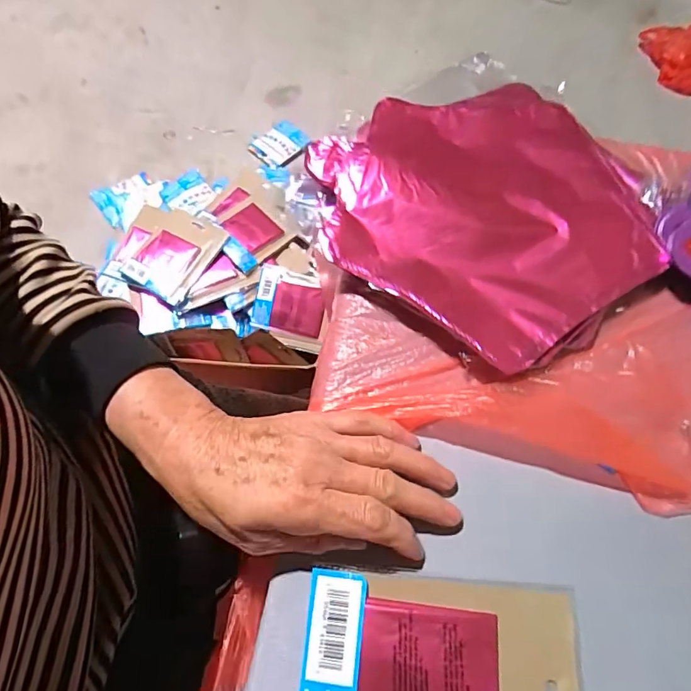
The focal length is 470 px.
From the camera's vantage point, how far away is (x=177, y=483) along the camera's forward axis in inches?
10.42

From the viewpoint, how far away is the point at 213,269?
2.614ft

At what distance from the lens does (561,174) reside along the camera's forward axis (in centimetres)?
36.7

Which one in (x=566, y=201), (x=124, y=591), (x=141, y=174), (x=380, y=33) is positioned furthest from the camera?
(x=380, y=33)

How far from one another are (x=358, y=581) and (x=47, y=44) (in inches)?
77.01

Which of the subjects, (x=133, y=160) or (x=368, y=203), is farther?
(x=133, y=160)

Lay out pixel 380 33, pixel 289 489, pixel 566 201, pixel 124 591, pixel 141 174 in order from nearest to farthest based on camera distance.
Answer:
1. pixel 289 489
2. pixel 124 591
3. pixel 566 201
4. pixel 141 174
5. pixel 380 33

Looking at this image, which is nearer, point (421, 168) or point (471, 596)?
point (471, 596)

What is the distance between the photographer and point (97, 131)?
134.2 centimetres

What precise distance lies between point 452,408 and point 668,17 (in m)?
1.903

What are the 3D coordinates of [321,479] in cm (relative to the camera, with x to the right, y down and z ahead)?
(-1.3, 7.4, 25.8)

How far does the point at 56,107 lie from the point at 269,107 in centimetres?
62.1

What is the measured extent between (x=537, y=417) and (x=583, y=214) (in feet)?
0.545

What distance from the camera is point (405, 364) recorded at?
323mm

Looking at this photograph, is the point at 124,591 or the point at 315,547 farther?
the point at 124,591

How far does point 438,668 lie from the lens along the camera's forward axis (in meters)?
0.250

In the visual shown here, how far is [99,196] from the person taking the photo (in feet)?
3.910

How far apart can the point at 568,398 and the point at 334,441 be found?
15.2 cm

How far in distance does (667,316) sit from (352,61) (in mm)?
1542

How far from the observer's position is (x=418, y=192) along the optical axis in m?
0.354

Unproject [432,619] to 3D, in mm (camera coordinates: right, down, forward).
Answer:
(49, 153, 261)

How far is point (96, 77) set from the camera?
4.894 ft

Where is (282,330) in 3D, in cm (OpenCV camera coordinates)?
(-9.9, -2.4, 73.9)
